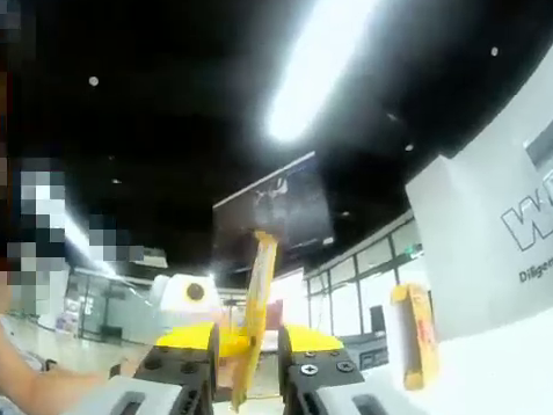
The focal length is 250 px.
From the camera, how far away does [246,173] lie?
111.86 inches

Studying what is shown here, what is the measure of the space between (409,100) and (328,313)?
14.782 feet

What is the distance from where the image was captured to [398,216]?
380.7cm

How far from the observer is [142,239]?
12.802ft

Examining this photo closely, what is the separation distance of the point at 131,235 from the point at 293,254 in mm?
3997

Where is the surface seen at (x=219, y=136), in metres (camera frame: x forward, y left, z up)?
(2.379, 0.568, 0.730)

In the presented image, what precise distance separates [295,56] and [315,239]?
1664 millimetres

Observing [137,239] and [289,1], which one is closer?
[289,1]

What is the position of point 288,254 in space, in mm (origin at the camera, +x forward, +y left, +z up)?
(832, -41, -161)

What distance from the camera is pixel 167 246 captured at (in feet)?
13.497

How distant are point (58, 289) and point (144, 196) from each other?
132.11 inches

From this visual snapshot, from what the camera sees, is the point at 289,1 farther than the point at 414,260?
No

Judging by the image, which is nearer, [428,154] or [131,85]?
[131,85]

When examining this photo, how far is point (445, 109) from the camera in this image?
2175mm

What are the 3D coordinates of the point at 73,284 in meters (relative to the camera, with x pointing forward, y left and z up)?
(3.694, 4.264, -1.663)

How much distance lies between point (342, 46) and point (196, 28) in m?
1.107

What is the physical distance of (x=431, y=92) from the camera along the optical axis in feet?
6.602

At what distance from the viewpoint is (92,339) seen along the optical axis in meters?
3.353

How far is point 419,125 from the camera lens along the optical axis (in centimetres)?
239.0

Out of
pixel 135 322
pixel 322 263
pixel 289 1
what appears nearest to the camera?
pixel 289 1

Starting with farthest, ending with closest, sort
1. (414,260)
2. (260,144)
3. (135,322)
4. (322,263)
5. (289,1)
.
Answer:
(322,263)
(135,322)
(414,260)
(260,144)
(289,1)

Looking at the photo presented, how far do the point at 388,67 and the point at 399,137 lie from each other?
91.5 cm

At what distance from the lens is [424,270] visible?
3.136 metres
